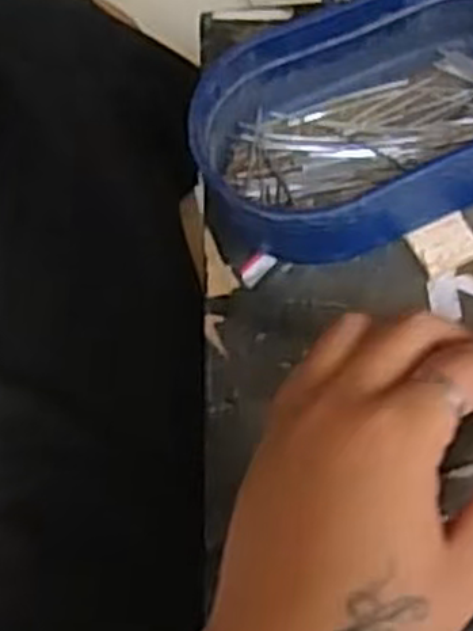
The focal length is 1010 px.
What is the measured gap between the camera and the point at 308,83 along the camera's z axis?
40.7 cm

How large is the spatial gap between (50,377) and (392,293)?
0.641 ft

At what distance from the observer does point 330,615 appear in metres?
0.266

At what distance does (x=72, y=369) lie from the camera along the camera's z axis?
19.74 inches

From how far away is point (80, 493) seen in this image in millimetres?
461

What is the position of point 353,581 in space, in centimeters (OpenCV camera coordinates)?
(3.1, 6.9, 26.8)

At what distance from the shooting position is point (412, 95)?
410 millimetres

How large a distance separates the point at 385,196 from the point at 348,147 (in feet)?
0.193

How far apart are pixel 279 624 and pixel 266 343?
0.126m

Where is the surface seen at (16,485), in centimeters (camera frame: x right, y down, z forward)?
(-9.5, 7.3, 45.7)

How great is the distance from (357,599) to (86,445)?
22.9cm

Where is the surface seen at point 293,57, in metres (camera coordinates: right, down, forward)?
(0.023, -0.102, 0.393)

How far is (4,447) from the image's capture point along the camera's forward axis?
1.537 feet

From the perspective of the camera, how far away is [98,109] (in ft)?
1.929

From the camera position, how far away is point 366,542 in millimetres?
270

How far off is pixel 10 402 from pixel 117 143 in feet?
0.546

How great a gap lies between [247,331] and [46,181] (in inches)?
9.47

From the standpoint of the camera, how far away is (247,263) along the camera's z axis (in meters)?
0.390
